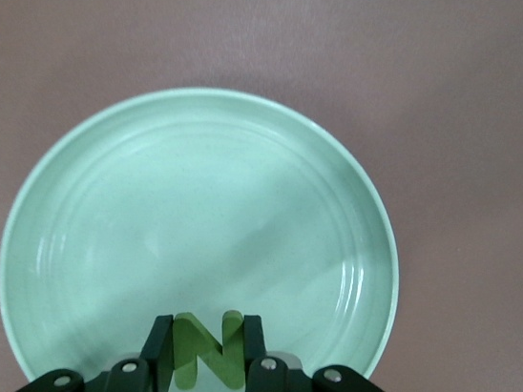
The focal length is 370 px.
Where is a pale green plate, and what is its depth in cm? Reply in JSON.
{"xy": [203, 201], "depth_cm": 19.8}
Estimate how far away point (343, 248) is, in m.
0.200
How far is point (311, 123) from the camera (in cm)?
17.0
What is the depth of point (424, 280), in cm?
21.3
